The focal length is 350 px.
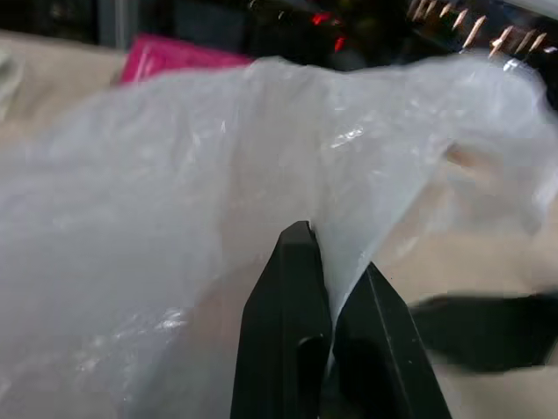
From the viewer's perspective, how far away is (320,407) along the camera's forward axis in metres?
0.06

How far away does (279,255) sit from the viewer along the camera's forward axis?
2.81 inches

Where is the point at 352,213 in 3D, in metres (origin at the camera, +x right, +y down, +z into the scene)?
(0.016, 0.001, 0.076)

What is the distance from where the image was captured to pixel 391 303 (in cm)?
6.2

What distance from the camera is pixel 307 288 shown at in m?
0.06

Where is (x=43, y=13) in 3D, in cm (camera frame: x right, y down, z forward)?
(-58.3, -48.5, 84.8)

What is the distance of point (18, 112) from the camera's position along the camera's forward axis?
30.1cm

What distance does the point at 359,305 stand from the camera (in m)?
0.06

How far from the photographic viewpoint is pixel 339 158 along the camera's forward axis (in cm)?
9.4

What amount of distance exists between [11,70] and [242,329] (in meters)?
0.42

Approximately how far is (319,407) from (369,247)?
31 mm

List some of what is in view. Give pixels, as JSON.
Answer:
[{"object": "plastic bag", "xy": [155, 217]}]

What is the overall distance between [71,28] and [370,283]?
1107 mm

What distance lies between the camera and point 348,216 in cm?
7.6
